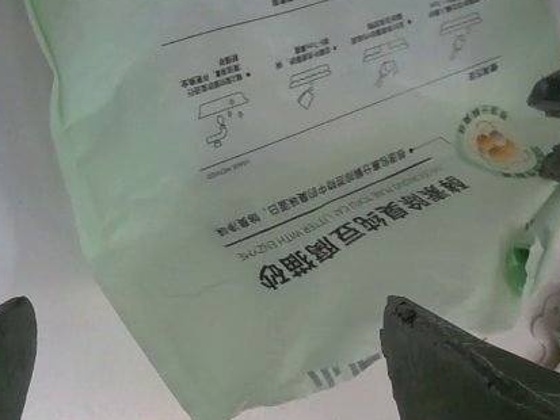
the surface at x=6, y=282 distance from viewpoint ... 21 centimeters
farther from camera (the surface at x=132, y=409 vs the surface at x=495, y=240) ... the surface at x=495, y=240
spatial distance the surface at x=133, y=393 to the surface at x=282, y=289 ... 8 centimeters
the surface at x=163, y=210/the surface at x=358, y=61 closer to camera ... the surface at x=163, y=210
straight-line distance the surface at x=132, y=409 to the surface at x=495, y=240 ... 20 centimeters
